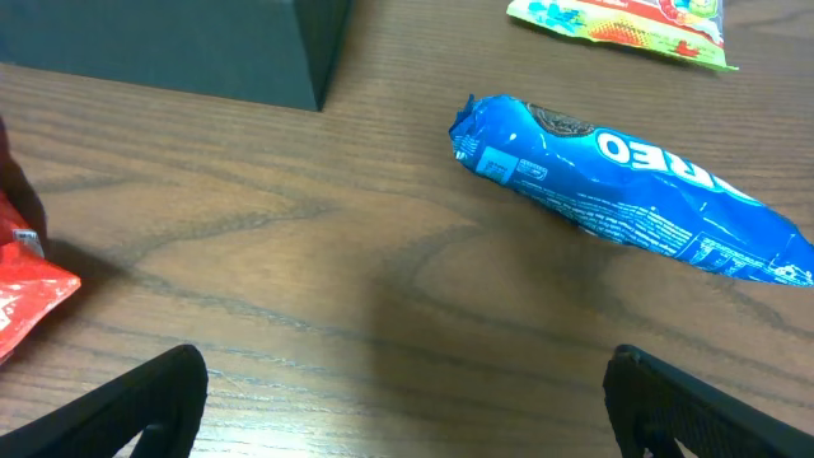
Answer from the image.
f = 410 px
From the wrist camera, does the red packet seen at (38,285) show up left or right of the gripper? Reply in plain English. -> left
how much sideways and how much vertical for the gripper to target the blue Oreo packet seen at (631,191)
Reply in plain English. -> About 10.5 cm right and 0.7 cm up.
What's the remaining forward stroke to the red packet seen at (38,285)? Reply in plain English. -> Around 7.2 cm forward.
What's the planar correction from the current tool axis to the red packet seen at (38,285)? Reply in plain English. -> It's 15.3 cm left and 2.2 cm down in the gripper's frame.
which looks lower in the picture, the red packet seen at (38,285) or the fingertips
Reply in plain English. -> The fingertips are lower in the picture.
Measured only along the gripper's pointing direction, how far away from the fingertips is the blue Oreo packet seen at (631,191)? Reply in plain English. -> I'd say 11.0 cm.
